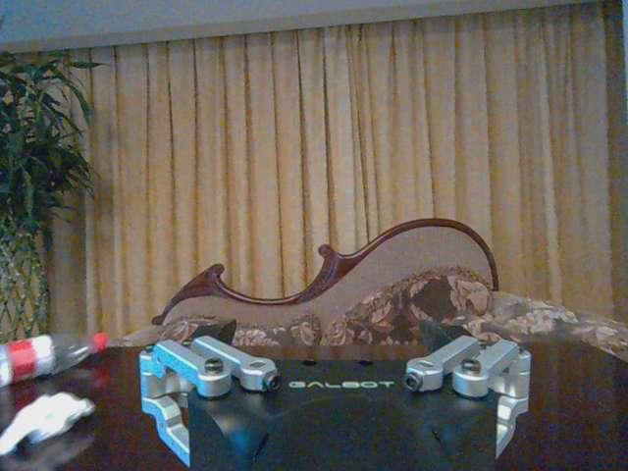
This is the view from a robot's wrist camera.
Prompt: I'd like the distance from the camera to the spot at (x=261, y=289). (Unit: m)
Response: Roughly 2.463 metres.

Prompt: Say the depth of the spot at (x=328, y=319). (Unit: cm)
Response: Estimated at 180.5 centimetres.

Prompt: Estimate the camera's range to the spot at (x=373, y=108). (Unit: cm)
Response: 242.4 centimetres or so.

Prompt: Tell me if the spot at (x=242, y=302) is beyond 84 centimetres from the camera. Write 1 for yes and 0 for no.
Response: 1

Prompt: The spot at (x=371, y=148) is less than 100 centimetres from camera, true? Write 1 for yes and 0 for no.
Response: 0

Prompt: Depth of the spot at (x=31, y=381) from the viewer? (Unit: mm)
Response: The camera is 588 millimetres from the spot at (x=31, y=381).

